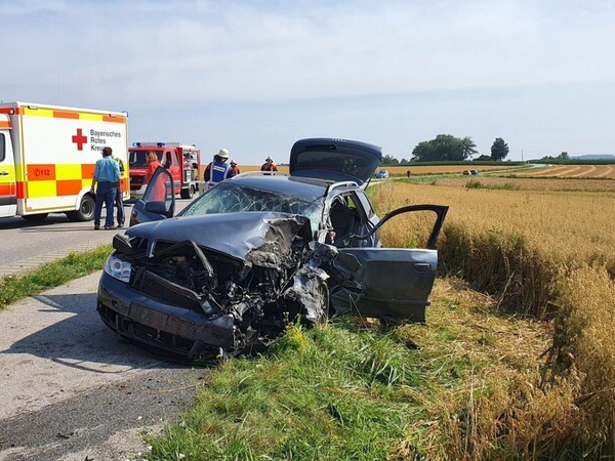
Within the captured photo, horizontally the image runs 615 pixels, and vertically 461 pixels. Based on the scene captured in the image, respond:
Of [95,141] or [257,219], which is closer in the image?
[257,219]

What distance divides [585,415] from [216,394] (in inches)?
85.4

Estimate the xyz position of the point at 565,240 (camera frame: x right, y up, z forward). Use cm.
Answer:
(352, -13, 853)

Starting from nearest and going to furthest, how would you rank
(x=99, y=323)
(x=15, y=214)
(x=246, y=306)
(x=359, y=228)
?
(x=246, y=306), (x=99, y=323), (x=359, y=228), (x=15, y=214)

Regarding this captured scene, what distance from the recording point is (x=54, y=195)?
14.7 meters

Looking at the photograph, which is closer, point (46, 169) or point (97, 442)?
point (97, 442)

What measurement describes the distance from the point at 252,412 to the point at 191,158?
79.6ft

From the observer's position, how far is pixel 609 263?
7.70m

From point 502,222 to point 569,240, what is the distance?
64.6 inches

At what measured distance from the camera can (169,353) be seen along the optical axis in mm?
4924

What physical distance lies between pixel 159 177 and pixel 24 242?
539 cm

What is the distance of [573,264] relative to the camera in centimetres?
728

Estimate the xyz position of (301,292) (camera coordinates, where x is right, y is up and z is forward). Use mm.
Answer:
(-47, -515, 5195)

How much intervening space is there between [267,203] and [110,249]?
176 inches

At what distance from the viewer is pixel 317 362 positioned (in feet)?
15.1

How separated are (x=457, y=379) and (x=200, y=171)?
2564cm

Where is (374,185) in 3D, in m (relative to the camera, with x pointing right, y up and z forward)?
(3.40, 2.26, 31.68)

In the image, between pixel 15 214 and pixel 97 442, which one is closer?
pixel 97 442

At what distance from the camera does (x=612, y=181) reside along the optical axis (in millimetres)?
54333

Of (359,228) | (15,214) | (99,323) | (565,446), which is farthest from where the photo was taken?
(15,214)

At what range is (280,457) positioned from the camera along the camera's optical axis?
3256 mm

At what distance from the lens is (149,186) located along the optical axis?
24.9 feet

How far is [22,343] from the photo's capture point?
17.3 ft
